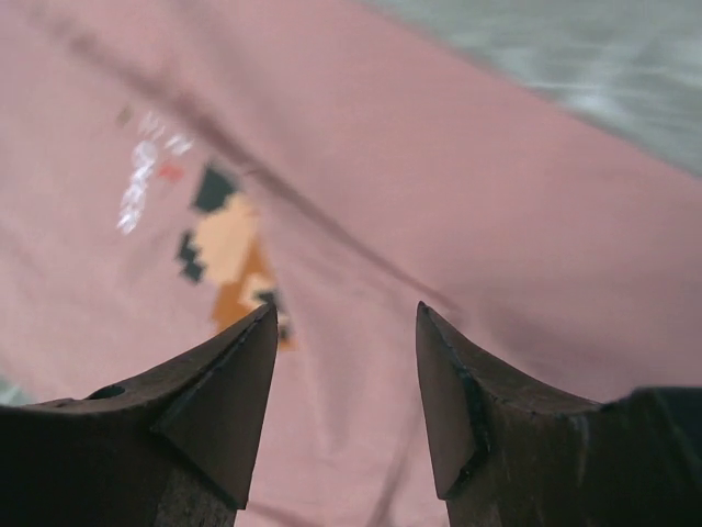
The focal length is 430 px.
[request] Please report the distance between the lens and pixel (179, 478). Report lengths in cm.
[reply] Maybe 7 cm.
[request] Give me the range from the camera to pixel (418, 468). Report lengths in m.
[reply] I'd estimate 0.23 m.
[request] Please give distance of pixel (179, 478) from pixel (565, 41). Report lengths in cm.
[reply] I get 19 cm.
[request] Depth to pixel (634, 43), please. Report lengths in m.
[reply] Roughly 0.16 m.
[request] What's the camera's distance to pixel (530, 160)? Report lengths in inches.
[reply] It's 7 in away.
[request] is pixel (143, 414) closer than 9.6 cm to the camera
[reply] yes
